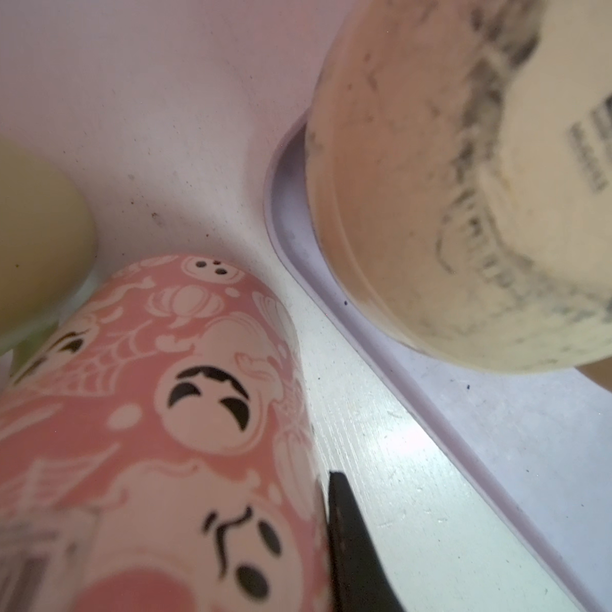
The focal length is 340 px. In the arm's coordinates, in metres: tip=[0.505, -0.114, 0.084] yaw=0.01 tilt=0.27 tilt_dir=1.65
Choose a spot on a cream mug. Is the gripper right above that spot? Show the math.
Cream mug: pixel (510, 185)
Spot straight below the gripper: (313, 385)
Error right in the picture ~ 0.032 m
Error up in the picture ~ 0.075 m
Picture right, in the arm's axes = (cos(yaw), sin(yaw)) = (cos(0.01), sin(0.01)) = (1.000, 0.010)
Picture up, in the arm's axes = (-sin(yaw), cos(yaw)) = (-0.010, 1.000)
Move = error right * picture right + error up * picture up = 0.032 * (1.000, 0.010) + 0.075 * (-0.010, 1.000) = (0.031, 0.075) m
New position = tip + move = (0.505, -0.114) + (0.031, 0.075) = (0.536, -0.039) m
Distance to move = sqrt(0.031**2 + 0.075**2) = 0.081 m
Lined up (within 0.02 m)? 0.081 >= 0.02, so no
